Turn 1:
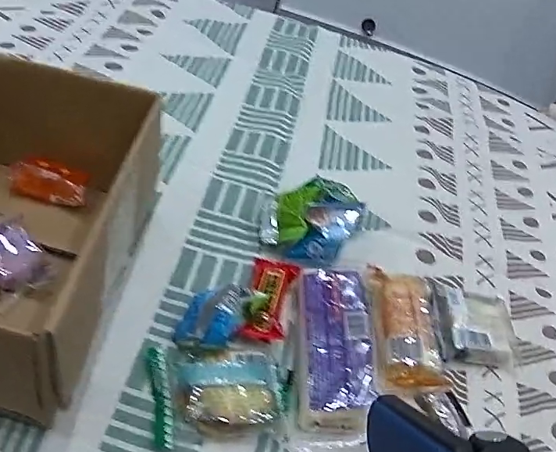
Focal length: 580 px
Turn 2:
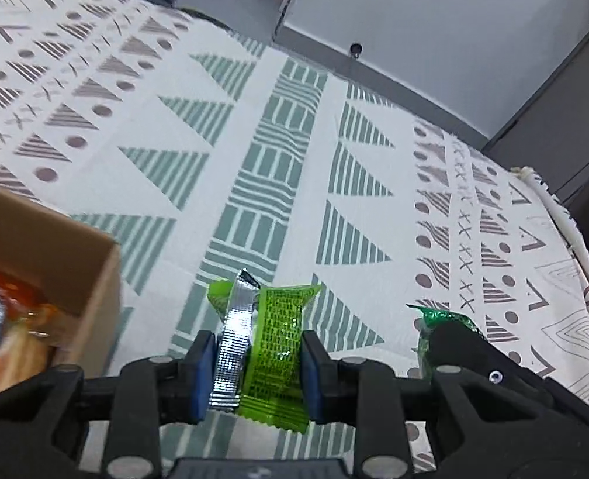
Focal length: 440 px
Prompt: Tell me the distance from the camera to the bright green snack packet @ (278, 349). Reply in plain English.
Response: In camera coordinates, the bright green snack packet @ (278, 349) has a depth of 13.5 cm.

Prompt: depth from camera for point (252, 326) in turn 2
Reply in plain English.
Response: Point (252, 326) in turn 2 sits 14.0 cm from the camera.

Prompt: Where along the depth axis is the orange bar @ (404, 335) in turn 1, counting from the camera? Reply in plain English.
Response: The distance between the lens and the orange bar @ (404, 335) in turn 1 is 36.7 cm.

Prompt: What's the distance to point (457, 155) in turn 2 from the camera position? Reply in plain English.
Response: The estimated depth of point (457, 155) in turn 2 from the camera is 51.8 cm.

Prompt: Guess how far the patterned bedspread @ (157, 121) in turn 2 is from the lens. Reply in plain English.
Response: As far as I can tell, the patterned bedspread @ (157, 121) in turn 2 is 35.6 cm from the camera.

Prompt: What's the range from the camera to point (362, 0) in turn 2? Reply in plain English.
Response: Relative to the camera, point (362, 0) in turn 2 sits at a depth of 123.1 cm.

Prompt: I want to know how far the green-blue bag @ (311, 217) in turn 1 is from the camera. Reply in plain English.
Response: The green-blue bag @ (311, 217) in turn 1 lies at roughly 39.6 cm from the camera.

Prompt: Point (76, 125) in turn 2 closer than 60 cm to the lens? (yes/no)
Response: yes

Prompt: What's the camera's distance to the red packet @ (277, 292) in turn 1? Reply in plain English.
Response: The red packet @ (277, 292) in turn 1 lies at roughly 36.5 cm from the camera.

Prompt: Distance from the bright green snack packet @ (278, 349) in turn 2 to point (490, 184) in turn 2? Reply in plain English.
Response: The distance separating point (490, 184) in turn 2 and the bright green snack packet @ (278, 349) in turn 2 is roughly 47.1 cm.

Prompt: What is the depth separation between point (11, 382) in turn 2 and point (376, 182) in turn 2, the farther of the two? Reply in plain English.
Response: Subtracting the depth of point (11, 382) in turn 2 from that of point (376, 182) in turn 2 gives 27.8 cm.

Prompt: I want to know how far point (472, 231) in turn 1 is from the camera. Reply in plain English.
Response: As far as I can tell, point (472, 231) in turn 1 is 49.9 cm from the camera.

